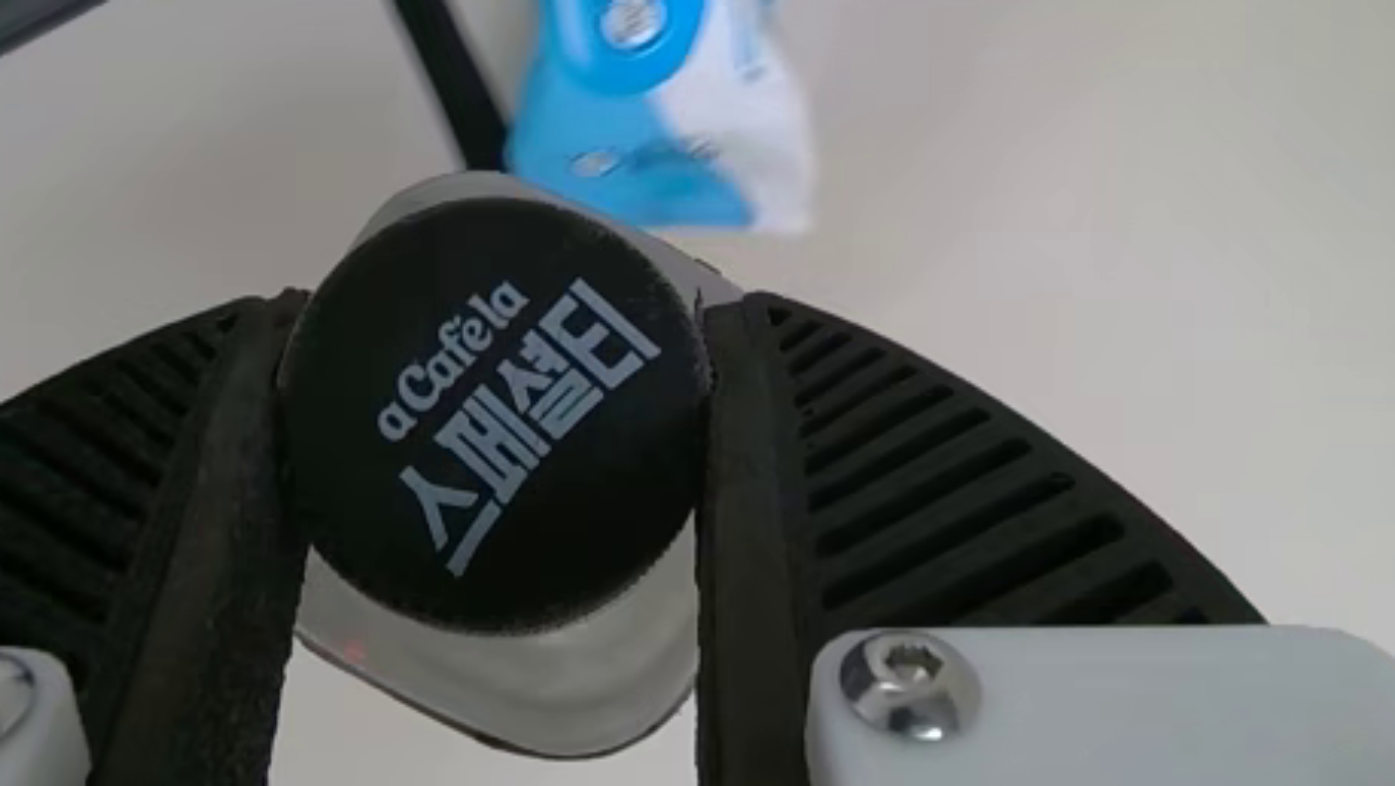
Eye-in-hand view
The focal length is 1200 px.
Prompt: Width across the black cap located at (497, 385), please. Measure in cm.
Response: About 3.6 cm

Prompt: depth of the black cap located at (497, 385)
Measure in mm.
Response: About 101 mm

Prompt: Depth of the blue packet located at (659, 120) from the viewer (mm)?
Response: About 322 mm

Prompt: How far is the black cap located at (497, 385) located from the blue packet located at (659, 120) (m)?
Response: About 0.227 m

